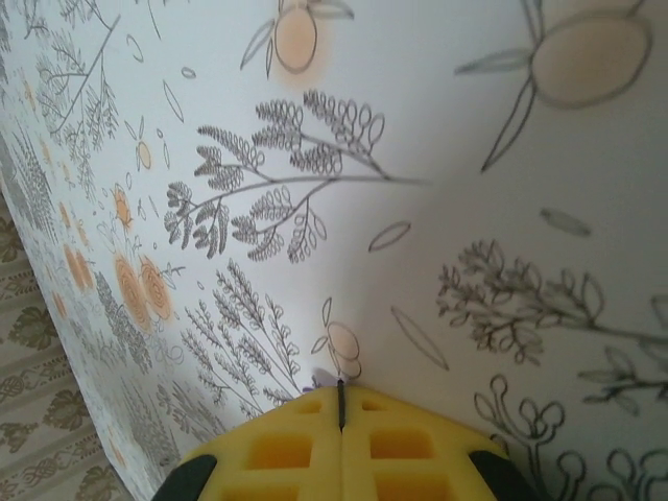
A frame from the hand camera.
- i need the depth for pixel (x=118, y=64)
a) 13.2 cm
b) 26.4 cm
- a
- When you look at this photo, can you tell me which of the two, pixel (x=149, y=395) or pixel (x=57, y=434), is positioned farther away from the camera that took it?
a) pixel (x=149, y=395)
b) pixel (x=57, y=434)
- b
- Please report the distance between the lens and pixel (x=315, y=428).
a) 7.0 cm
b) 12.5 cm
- a
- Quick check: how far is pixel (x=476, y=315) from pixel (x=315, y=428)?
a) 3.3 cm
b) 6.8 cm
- a
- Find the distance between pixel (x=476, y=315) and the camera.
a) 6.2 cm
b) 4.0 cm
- a
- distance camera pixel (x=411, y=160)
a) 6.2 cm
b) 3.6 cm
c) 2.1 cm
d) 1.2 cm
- a
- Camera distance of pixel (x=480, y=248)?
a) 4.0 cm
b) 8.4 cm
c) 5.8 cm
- c
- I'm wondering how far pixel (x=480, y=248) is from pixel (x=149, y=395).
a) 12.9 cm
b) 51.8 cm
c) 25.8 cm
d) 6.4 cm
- c
